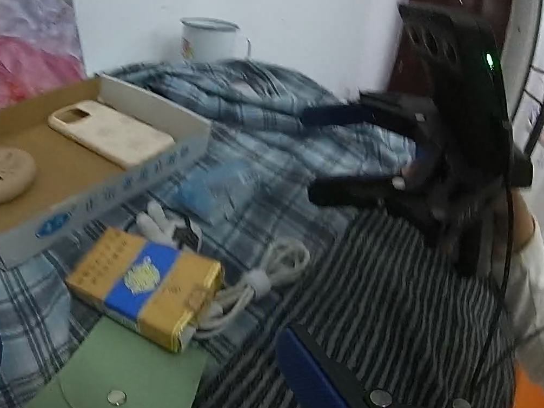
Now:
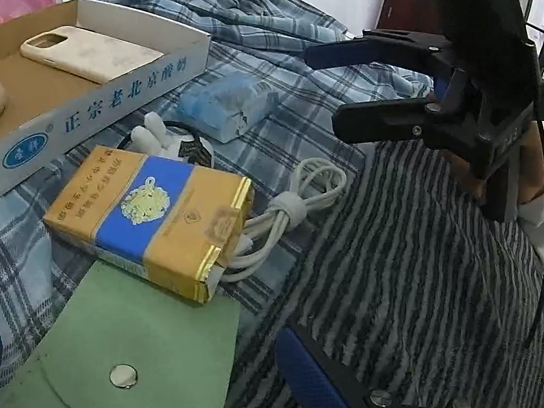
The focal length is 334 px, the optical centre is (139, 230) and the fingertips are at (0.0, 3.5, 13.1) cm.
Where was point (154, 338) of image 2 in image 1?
[140, 373]
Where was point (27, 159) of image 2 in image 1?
[54, 231]
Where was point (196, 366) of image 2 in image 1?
[168, 394]
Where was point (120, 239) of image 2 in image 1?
[122, 303]
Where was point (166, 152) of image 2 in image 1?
[162, 235]
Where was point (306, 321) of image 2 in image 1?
[258, 370]
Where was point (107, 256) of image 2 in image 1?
[112, 314]
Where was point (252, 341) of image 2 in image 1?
[214, 382]
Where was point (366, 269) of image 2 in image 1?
[316, 332]
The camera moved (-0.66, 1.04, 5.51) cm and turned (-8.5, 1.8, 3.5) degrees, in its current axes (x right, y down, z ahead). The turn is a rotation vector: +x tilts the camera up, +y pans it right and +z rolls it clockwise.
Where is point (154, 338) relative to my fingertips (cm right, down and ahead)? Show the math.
Match in image 1: (140, 373)
Lens distortion: too large to triangulate
Estimated depth: about 11.8 cm
Right of the camera: about 0.5 cm
Down from the camera: about 4.0 cm
Offset = (right, down, depth) - fingertips = (0.5, 4.0, 11.8) - (0.0, 3.5, 13.1) = (0.5, 0.5, -1.3) cm
Between the fingers? yes
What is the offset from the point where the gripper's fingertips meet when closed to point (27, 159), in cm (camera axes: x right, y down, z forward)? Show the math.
Match in image 1: (54, 231)
Lens distortion: too large to triangulate
Estimated depth: about 18.5 cm
Right of the camera: about -6.6 cm
Down from the camera: about -4.2 cm
Offset = (right, down, depth) - fingertips = (-6.6, -4.2, 18.5) - (0.0, 3.5, 13.1) = (-6.6, -7.7, 5.4) cm
Between the fingers? no
